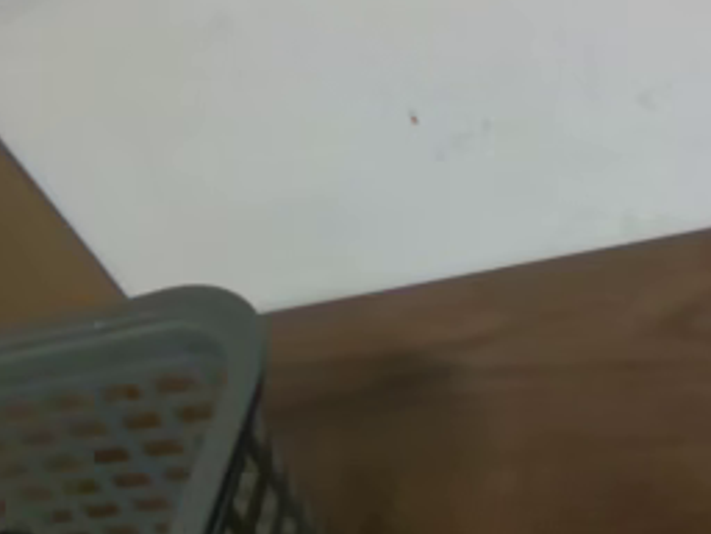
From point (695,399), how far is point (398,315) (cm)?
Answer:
27.9
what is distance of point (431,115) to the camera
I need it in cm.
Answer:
70.0
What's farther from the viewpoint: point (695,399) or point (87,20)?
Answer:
point (87,20)
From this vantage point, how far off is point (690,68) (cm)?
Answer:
62.8
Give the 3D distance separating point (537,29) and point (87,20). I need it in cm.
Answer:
34.0
